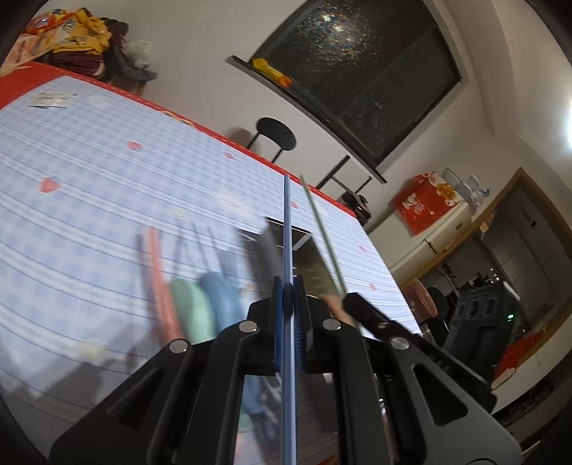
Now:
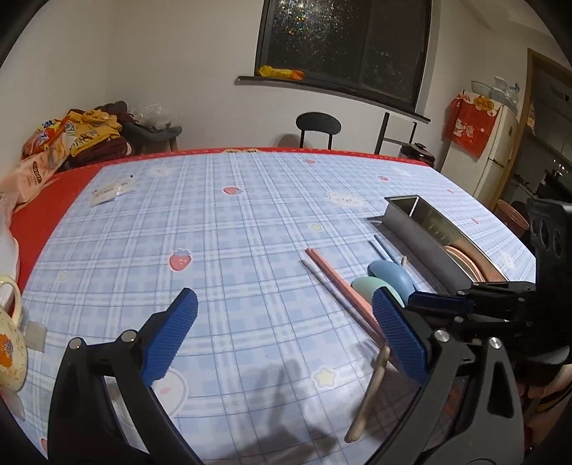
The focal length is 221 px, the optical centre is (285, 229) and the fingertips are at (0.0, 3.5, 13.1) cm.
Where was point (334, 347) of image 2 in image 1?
[118, 330]
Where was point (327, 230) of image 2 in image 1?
[186, 220]
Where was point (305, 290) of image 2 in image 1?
[123, 262]
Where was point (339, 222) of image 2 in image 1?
[205, 219]
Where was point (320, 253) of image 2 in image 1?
[160, 237]
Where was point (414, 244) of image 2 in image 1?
[271, 276]
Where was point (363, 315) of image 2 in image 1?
[161, 316]
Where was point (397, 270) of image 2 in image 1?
[228, 292]
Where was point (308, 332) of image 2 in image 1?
[103, 302]
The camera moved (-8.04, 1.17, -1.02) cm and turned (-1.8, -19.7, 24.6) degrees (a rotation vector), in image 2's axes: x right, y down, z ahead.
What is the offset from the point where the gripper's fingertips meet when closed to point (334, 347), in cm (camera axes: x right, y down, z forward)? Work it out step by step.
Same point in image 1: (118, 330)
Lens distortion: too large to triangulate
Depth ~ 16.0 cm
Right of the camera ~ 4.0 cm
Down from the camera ~ 9.7 cm
Offset = (right, down, depth) - fingertips = (4.0, 9.7, 16.0) - (0.0, 3.5, 13.1) = (4.0, 6.2, 2.9) cm
Between the fingers? no
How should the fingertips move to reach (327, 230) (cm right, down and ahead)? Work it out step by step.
Same point in image 1: (186, 220)
Lens distortion: too large to triangulate
Depth ~ 28.7 cm
Right of the camera = (x - centre x) * depth / focal length = (327 - 285) * 28.7 / 221 = 5.5 cm
Down from the camera = (y - centre y) * depth / focal length = (230 - 229) * 28.7 / 221 = 0.1 cm
Offset = (right, down, depth) - fingertips = (5.5, 0.1, 28.7) - (0.0, 3.5, 13.1) = (5.5, -3.4, 15.6) cm
Between the fingers? no
